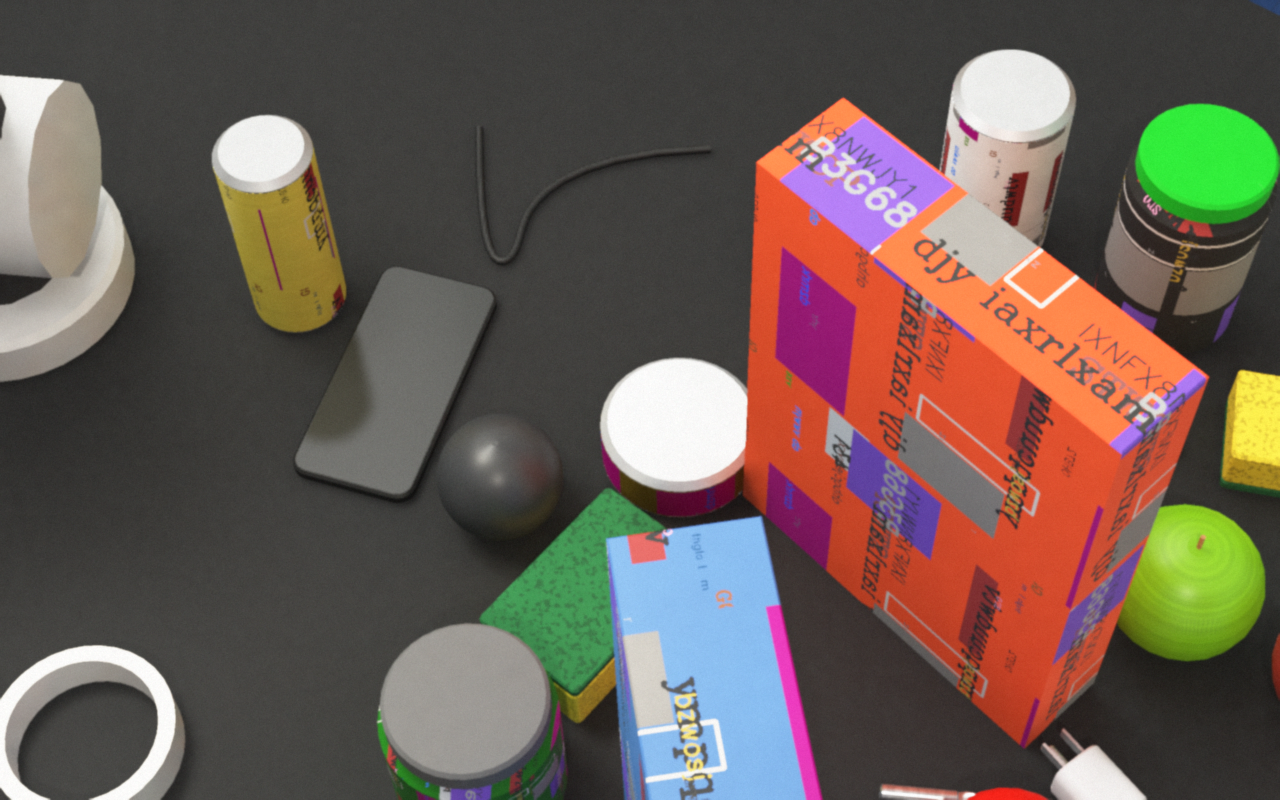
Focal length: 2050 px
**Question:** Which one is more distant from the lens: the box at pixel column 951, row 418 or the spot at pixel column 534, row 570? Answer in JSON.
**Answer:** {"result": "spot at pixel column 534, row 570"}

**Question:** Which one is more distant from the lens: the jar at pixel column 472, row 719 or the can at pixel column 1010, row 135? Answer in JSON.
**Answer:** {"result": "can"}

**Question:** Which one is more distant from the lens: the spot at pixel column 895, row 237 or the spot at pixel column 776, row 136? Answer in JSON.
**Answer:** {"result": "spot at pixel column 776, row 136"}

